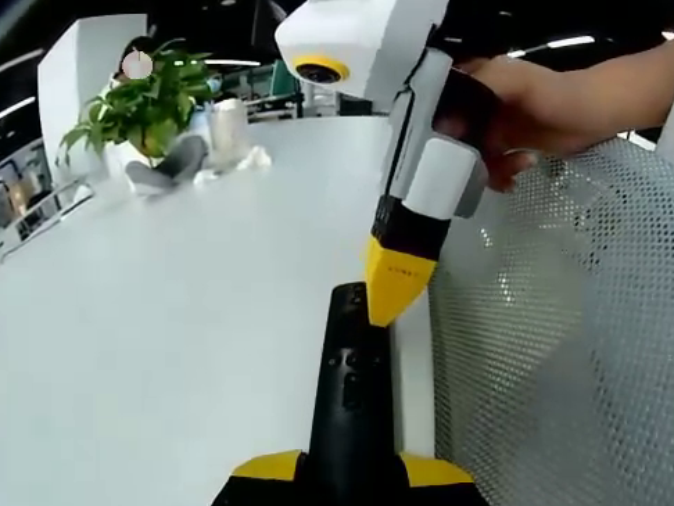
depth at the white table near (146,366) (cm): 16
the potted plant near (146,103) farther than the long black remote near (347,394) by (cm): 31
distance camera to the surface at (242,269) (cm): 24
